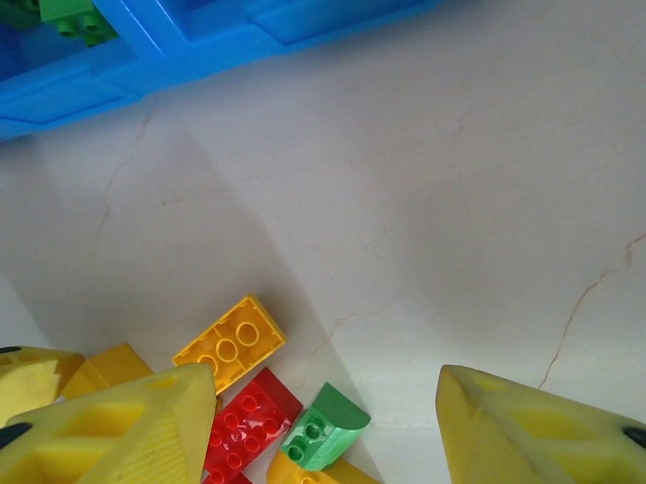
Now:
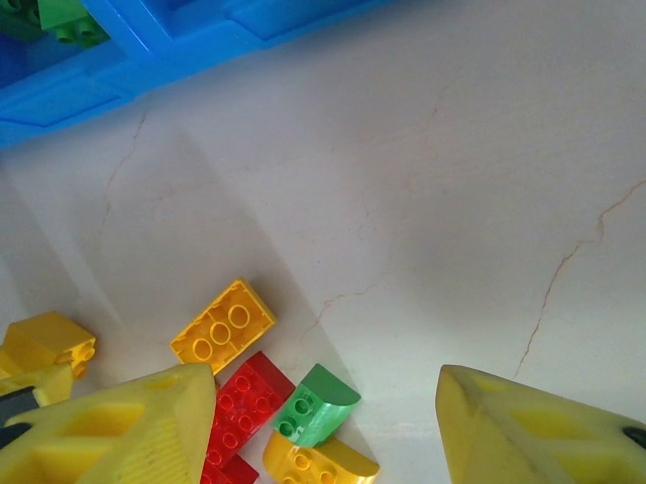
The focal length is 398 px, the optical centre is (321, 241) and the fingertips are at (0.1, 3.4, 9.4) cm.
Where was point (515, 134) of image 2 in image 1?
[543, 155]
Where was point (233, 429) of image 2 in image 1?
[238, 449]
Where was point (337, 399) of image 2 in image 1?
[346, 420]
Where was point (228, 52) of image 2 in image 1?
[245, 56]
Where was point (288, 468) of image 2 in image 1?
out of view
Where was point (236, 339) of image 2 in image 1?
[243, 356]
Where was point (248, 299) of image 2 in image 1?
[258, 317]
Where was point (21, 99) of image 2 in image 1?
[17, 96]
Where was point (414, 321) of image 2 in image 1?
[429, 343]
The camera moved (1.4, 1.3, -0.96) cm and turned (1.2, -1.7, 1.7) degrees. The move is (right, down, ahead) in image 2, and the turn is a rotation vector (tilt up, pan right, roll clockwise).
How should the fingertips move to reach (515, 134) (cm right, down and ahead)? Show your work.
Same point in image 1: (543, 155)
Lens distortion: small
With the camera's turn undone = (543, 155) rotated by (-1.2, 1.7, -1.7) degrees = (555, 155)
Parallax in x = 555 - 515 = 40 px
Pixels from centre = 555 - 321 = 234 px
Depth = (focal length * move right - pixels from centre * move ahead) / parallax = (398 * 1.4 - 234 * (-0.96)) / 40 = (557.2 - (-224.64)) / 40 = 781.84 / 40 = 19.5 cm
Right of the camera = (x - centre x) * depth / focal length = (515 - 321) * 19.5 / 398 = 9.5 cm
Down from the camera = (y - centre y) * depth / focal length = (134 - 241) * 19.5 / 398 = -5.2 cm
Offset = (right, down, depth) - fingertips = (9.5, -5.2, 19.5) - (0.1, 3.4, 9.4) = (9.4, -8.6, 10.1) cm
Is that point where the fingertips would close? no
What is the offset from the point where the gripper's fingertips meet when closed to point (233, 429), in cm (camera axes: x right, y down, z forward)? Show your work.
Same point in image 1: (238, 449)
Lens distortion: small
With the camera's turn undone = (238, 449) rotated by (-1.2, 1.7, -1.7) degrees = (256, 461)
Parallax in y = 461 - 429 = 32 px
Pixels from centre = 461 - 241 = 220 px
Depth = (focal length * move down - pixels from centre * move ahead) / parallax = (398 * 1.3 - 220 * (-0.96)) / 32 = (517.4 - (-211.2)) / 32 = 728.6 / 32 = 22.8 cm
Right of the camera = (x - centre x) * depth / focal length = (233 - 321) * 22.8 / 398 = -5.0 cm
Down from the camera = (y - centre y) * depth / focal length = (429 - 241) * 22.8 / 398 = 10.8 cm
Offset = (right, down, depth) - fingertips = (-5.0, 10.8, 22.8) - (0.1, 3.4, 9.4) = (-5.1, 7.4, 13.4) cm
Is that point where the fingertips would close? no
